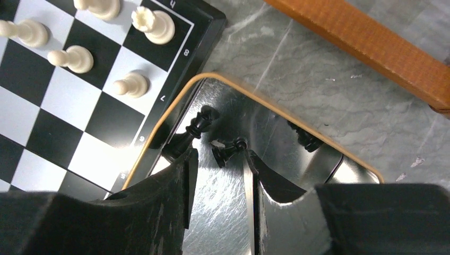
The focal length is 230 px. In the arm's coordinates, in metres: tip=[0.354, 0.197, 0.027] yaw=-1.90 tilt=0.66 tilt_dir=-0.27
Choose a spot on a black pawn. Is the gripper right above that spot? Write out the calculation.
Black pawn: at (222, 153)
Going straight down, the gripper lands at: (221, 149)
Error right in the image ≈ 0.000 m
Error up in the image ≈ -0.002 m
Image right, in the arm's axes = (cos(yaw), sin(yaw)) = (cos(-1.90), sin(-1.90)) = (-0.323, -0.946)
Image up, in the arm's axes = (-sin(yaw), cos(yaw)) = (0.946, -0.323)
Move = error right * image right + error up * image up = 0.000 * (-0.323, -0.946) + (-0.002) * (0.946, -0.323) = (-0.002, 0.001) m
Target = tip + move = (0.354, 0.197) + (-0.002, 0.001) = (0.352, 0.198) m
Distance to move = sqrt((-0.002)^2 + 0.001^2) = 0.002 m
Lined up (within 0.02 m)? 0.002 < 0.02, so yes
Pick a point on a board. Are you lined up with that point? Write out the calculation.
Board: at (75, 127)
Going straight down, the gripper lands at: (221, 149)
Error right in the image ≈ -0.097 m
Error up in the image ≈ 0.018 m
Image right, in the arm's axes = (cos(yaw), sin(yaw)) = (cos(-1.90), sin(-1.90)) = (-0.323, -0.946)
Image up, in the arm's axes = (-sin(yaw), cos(yaw)) = (0.946, -0.323)
Move = error right * image right + error up * image up = -0.097 * (-0.323, -0.946) + 0.018 * (0.946, -0.323) = (0.048, 0.086) m
Target = tip + move = (0.354, 0.197) + (0.048, 0.086) = (0.402, 0.283) m
Distance to move = sqrt(0.048^2 + 0.086^2) = 0.098 m
Lined up (within 0.02 m)? 0.098 >= 0.02, so no
